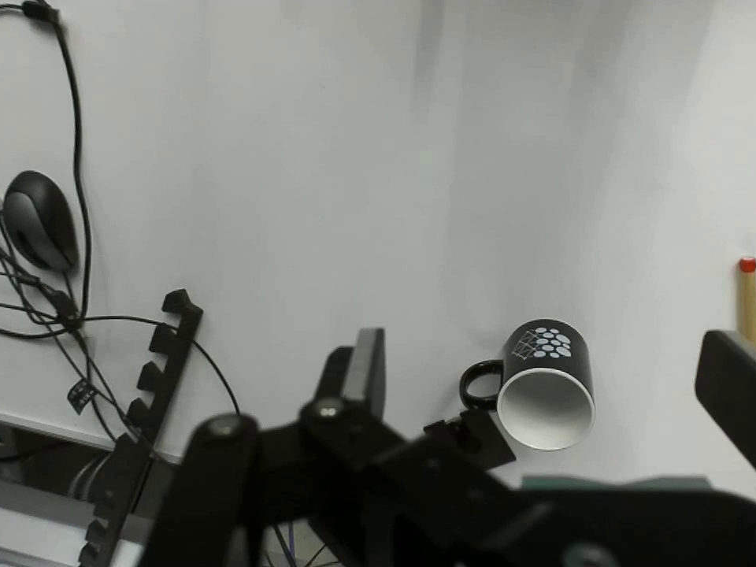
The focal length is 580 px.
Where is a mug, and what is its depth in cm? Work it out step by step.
Position in the image: (546, 409)
Endpoints: (503, 346), (580, 440)
Apparent size = sqrt((580 - 503)^2 + (440 - 346)^2) = 122 px
Real size: about 11.2 cm
Distance = focal length * real size / apparent size = 580 * 11.2 / 122 = 53.2 cm
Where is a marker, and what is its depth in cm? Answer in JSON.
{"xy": [750, 303], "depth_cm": 52.5}
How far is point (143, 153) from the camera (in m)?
0.616
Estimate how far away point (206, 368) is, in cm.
70.2
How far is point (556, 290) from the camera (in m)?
0.570
